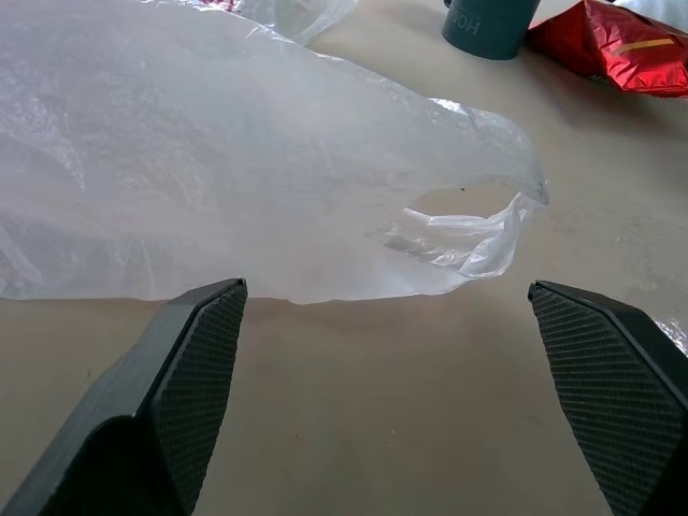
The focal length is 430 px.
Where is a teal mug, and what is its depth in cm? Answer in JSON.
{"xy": [478, 27], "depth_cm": 34.5}
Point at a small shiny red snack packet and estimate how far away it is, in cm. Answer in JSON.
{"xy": [598, 38], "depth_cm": 31.8}
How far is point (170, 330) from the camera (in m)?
0.071
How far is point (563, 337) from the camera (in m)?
0.090
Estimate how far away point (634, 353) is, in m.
0.067
